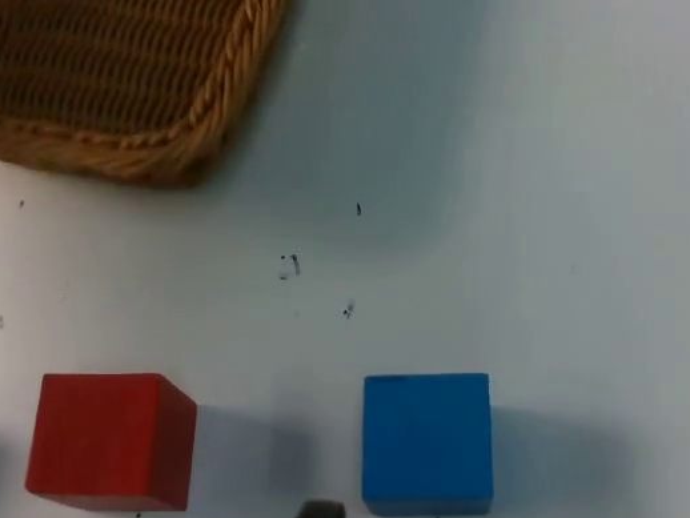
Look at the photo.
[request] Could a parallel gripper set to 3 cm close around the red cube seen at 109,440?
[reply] no
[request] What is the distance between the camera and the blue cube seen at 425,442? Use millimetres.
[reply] 316
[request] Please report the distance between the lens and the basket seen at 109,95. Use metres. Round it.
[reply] 0.44
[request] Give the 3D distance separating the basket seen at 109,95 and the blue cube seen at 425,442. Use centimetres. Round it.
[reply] 26
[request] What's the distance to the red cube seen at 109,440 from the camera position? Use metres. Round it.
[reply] 0.33
